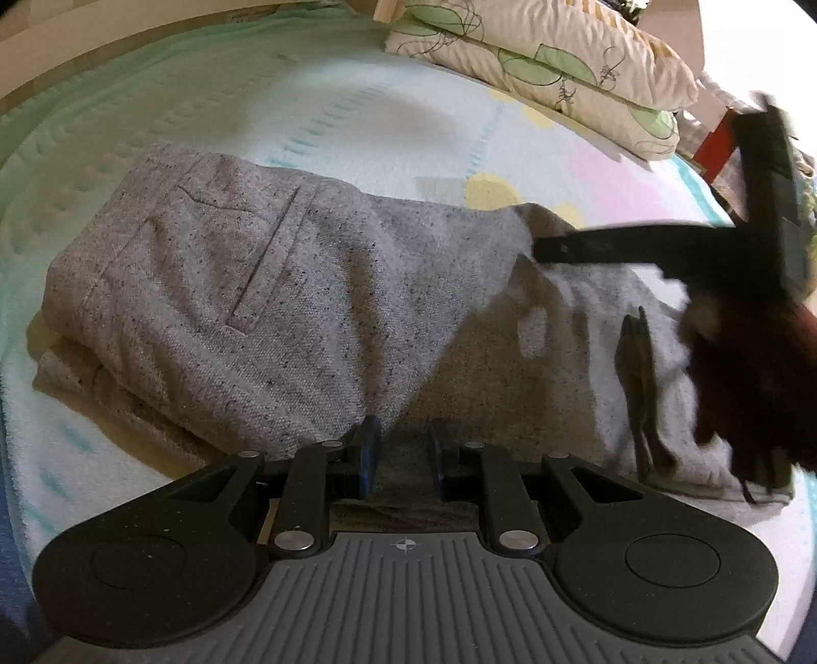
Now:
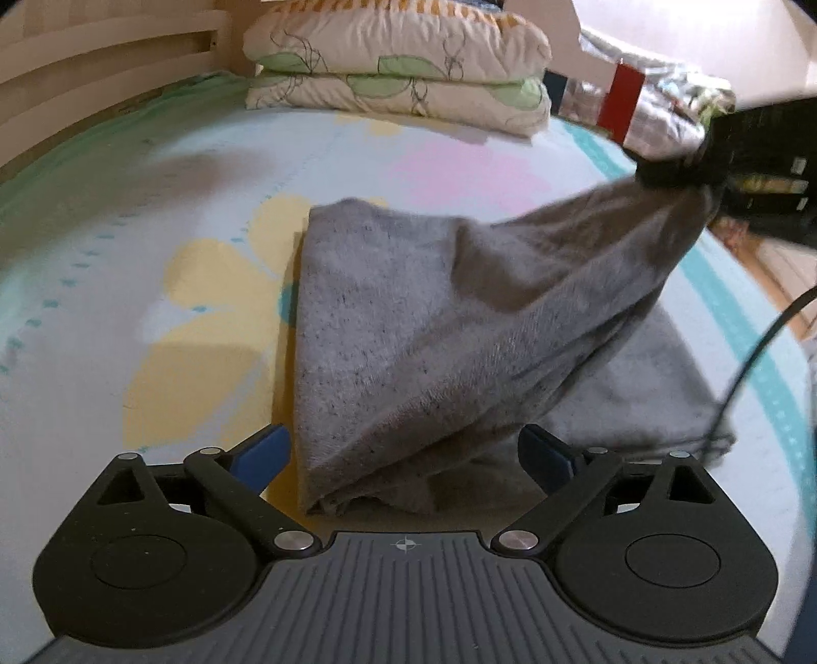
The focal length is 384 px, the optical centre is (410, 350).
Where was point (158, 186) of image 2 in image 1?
[331, 115]
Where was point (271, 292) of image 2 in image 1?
hidden
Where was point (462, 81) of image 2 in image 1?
[610, 93]
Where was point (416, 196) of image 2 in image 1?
[599, 215]
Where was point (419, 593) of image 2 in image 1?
on the gripper
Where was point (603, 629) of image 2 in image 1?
on the gripper
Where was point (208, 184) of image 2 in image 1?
[395, 132]
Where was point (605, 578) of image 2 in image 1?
on the gripper
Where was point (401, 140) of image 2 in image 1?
[558, 139]
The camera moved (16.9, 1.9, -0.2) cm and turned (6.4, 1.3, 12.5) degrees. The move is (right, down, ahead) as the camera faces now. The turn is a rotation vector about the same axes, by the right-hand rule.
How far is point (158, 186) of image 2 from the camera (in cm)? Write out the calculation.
Same point in image 1: (331, 115)
Lens distortion: too large to triangulate
Depth ≈ 35.7 cm
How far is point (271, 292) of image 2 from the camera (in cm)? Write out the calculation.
Same point in image 1: hidden, so can't triangulate
Depth ≈ 26.0 cm
